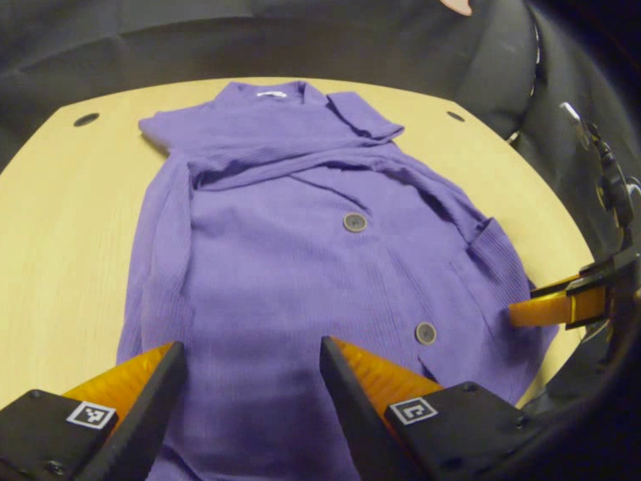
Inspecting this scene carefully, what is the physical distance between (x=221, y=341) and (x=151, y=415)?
10.0 centimetres

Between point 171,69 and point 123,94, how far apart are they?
0.449 feet

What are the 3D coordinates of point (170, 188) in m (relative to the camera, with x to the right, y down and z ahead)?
(-0.133, -0.054, 0.211)

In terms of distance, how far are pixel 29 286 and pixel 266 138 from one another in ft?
1.091

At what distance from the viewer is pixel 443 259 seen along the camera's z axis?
26.3 centimetres

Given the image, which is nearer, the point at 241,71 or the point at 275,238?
the point at 275,238

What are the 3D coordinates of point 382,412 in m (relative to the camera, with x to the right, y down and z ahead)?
(0.028, 0.070, 0.080)

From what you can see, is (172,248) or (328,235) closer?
(172,248)

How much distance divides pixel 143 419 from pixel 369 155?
13.65 inches

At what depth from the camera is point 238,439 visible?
0.125 meters

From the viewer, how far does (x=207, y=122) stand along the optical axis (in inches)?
12.31

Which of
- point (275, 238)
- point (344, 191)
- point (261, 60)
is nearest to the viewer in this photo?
point (275, 238)

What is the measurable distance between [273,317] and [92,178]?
305 mm

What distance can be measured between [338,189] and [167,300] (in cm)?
20.4

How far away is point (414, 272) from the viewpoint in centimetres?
24.5

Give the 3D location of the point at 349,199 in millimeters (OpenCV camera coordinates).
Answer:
(31, -48, 280)

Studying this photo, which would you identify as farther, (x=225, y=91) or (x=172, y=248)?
(x=225, y=91)

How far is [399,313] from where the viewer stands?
0.216m

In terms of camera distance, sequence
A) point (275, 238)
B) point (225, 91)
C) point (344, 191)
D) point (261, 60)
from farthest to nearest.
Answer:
point (261, 60) → point (225, 91) → point (344, 191) → point (275, 238)

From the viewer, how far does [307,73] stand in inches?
22.54

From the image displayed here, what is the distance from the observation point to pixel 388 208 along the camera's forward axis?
11.31 inches

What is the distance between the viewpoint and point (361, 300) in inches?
8.46

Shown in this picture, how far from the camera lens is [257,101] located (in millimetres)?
413
